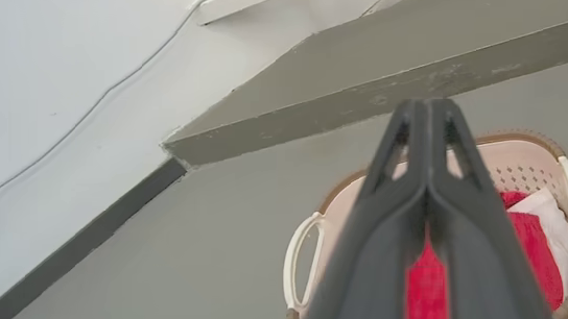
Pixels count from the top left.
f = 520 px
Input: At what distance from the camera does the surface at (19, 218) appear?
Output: 104.2 cm.
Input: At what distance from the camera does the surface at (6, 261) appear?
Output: 106.8 cm.
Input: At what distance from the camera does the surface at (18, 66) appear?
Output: 93.2 cm.
